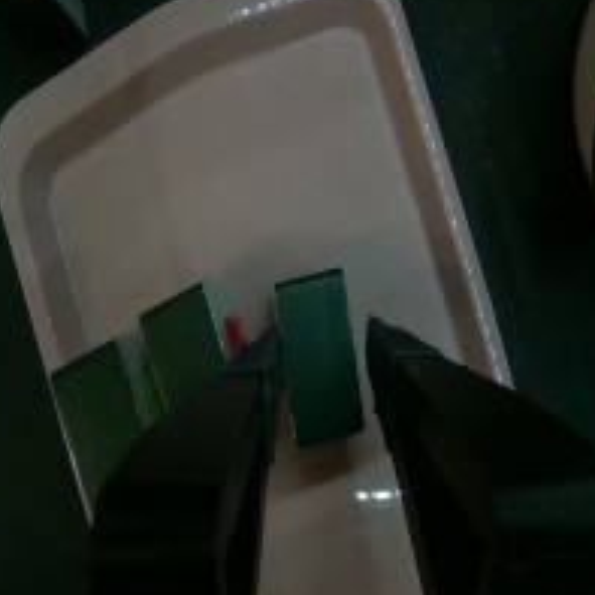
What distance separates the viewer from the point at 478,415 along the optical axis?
0.089m

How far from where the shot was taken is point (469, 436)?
0.275 feet

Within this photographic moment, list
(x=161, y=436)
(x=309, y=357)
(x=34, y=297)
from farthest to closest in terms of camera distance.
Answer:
(x=34, y=297), (x=309, y=357), (x=161, y=436)

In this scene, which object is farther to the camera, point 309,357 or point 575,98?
point 575,98

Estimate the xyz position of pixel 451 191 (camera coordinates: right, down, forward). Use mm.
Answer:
(56, -29, 171)

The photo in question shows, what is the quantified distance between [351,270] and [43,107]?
11.6 cm

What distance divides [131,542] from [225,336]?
75 mm

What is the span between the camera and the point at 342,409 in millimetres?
139

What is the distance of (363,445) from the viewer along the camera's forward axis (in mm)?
172

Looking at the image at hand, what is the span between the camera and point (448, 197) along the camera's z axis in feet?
0.558

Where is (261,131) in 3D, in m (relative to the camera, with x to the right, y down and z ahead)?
(-0.013, -0.046, 0.173)

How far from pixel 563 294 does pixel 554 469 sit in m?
0.120

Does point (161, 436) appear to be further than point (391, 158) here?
No

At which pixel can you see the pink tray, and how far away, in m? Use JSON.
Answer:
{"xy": [182, 119], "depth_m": 0.173}

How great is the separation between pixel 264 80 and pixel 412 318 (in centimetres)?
8.5

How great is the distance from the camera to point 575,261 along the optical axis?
0.579 ft

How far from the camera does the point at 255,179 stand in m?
0.173

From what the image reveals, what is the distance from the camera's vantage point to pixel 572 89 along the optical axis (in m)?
0.178
